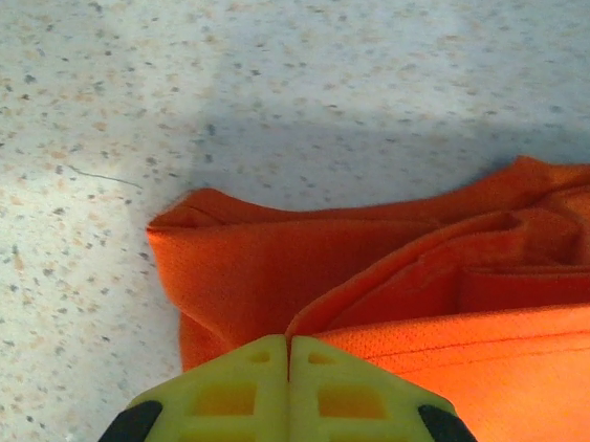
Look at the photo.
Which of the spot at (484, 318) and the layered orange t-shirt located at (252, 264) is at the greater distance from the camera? layered orange t-shirt located at (252, 264)
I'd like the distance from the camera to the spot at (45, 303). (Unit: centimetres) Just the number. 15.3
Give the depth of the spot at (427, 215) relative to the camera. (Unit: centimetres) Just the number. 18.5
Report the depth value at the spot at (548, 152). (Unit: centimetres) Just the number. 20.4
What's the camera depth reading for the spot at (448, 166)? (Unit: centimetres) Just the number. 19.0
